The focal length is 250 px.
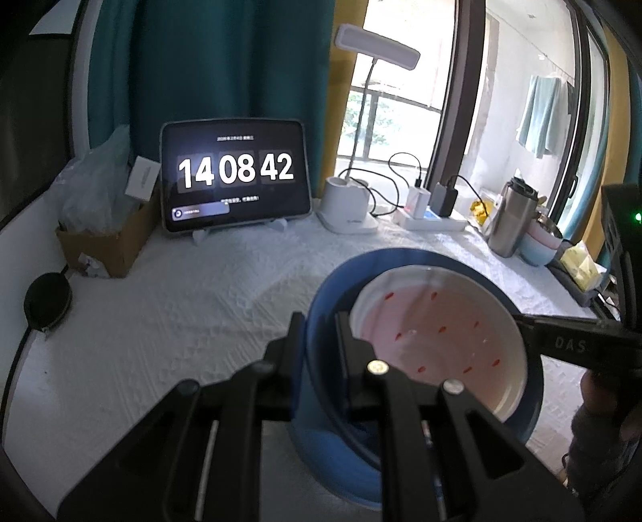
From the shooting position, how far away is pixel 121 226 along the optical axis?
0.222 meters

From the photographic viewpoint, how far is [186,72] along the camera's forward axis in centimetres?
27.3

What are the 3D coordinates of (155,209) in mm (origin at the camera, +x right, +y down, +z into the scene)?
(-256, -77, 318)

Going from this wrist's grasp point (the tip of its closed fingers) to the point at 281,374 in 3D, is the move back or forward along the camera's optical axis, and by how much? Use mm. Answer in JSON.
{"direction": "back", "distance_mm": 55}

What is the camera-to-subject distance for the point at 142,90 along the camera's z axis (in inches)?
10.62

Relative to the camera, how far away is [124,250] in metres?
0.233

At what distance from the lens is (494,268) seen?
1.288 feet

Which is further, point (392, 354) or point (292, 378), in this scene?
point (392, 354)

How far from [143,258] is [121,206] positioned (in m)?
0.086

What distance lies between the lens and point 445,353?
0.520 feet

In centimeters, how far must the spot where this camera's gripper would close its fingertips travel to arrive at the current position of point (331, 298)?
1.7

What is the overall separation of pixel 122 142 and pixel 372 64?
39.3 cm

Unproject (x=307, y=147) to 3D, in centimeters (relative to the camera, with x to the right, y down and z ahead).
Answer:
(-2.2, -20.3, 41.6)

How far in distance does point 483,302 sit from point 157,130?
0.521 m

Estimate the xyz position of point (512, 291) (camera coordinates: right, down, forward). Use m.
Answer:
(0.346, 0.058, 0.337)

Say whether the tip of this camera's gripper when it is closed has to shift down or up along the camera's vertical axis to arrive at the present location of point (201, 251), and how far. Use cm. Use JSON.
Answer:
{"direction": "up", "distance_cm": 4.6}

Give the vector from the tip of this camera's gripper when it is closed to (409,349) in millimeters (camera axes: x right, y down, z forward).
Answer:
(69, 33, 38)

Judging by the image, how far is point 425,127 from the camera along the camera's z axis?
1.909 metres

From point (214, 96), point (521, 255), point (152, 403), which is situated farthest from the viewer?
point (521, 255)

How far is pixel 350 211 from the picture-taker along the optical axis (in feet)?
1.422

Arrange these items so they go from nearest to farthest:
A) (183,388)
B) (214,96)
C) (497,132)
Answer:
(183,388) < (214,96) < (497,132)

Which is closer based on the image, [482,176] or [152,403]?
[152,403]

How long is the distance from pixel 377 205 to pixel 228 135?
0.338 m

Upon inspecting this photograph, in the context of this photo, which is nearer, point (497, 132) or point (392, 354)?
point (392, 354)

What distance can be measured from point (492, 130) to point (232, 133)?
8.329ft

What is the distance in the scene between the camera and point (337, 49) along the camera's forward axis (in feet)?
0.983

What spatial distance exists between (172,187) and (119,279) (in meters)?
0.153
